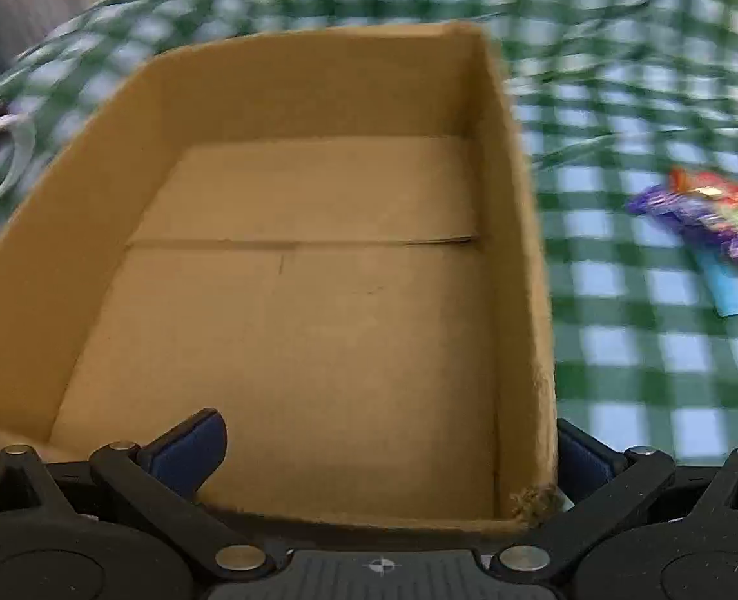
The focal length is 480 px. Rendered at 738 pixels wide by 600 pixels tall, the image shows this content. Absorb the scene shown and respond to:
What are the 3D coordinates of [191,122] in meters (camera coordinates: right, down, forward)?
(-0.146, -0.144, 0.354)

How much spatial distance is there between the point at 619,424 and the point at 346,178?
0.252 m

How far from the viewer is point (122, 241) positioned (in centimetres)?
29.7

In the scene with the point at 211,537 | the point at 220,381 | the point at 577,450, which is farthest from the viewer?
the point at 220,381

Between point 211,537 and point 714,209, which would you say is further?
point 714,209

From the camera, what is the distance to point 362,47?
0.986ft

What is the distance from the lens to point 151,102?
32.6 cm

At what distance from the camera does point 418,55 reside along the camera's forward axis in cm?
30.0

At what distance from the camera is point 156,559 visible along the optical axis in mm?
54

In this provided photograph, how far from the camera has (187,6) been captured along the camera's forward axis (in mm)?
438

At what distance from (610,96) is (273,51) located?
41.3 centimetres

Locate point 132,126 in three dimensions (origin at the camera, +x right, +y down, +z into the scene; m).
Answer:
(-0.175, -0.127, 0.307)

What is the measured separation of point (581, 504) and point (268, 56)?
0.342 metres

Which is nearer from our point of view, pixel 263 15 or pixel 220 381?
pixel 220 381

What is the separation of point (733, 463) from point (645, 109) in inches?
21.82

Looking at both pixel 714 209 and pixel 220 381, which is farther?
pixel 714 209

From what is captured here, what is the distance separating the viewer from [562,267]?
0.361m

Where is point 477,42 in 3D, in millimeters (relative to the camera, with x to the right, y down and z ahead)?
(71, -172, 283)

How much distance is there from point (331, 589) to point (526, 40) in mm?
584

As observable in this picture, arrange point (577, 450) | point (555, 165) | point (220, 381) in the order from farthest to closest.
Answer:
point (555, 165)
point (220, 381)
point (577, 450)

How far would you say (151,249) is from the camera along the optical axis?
12.04 inches

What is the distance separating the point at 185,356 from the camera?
9.78 inches

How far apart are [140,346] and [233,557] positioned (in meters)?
0.226
